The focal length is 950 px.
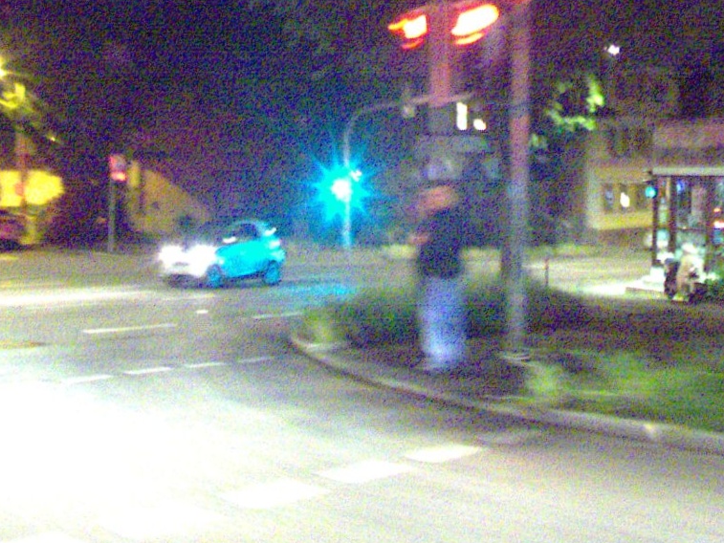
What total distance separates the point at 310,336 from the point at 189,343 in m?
1.39

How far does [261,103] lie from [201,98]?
8.71 metres

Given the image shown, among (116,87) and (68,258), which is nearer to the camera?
(68,258)

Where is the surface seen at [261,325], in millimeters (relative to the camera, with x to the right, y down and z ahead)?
(-1410, 725, 13230)

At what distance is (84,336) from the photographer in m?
11.5

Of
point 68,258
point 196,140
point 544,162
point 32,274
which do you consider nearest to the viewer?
point 32,274

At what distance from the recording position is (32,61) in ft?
126

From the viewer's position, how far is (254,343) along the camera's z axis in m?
10.9

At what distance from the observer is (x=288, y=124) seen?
127ft

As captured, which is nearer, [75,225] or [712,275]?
[712,275]

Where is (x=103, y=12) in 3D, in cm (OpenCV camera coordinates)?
(-1093, -1059, 3903)

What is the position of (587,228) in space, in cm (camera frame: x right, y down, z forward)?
(1185, -223, 5132)

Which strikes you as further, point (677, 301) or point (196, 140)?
point (196, 140)

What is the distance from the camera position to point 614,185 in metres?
53.5

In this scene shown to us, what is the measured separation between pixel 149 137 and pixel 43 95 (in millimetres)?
8634

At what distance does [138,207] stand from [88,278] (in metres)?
26.9

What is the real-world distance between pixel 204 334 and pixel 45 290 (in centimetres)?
694

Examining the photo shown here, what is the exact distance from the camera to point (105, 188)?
40.0 meters

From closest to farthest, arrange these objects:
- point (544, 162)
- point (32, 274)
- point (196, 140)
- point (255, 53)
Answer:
point (32, 274)
point (255, 53)
point (544, 162)
point (196, 140)

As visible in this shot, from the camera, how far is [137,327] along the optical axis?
12717 mm

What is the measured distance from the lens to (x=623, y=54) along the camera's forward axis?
63.4 feet

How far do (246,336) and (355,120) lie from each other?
25703 millimetres

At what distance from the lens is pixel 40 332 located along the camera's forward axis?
11.8m
